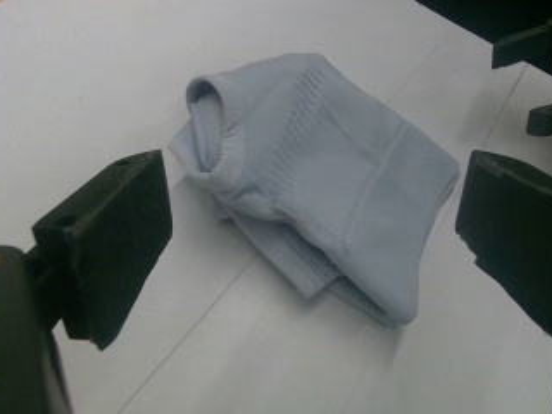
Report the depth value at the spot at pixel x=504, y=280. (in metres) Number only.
0.084

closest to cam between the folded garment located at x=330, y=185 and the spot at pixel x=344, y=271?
spot at pixel x=344, y=271

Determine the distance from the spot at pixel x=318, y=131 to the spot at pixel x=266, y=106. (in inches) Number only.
1.6

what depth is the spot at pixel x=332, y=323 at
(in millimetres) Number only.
223

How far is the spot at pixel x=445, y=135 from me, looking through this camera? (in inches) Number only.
13.1

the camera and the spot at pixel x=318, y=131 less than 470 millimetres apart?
Yep

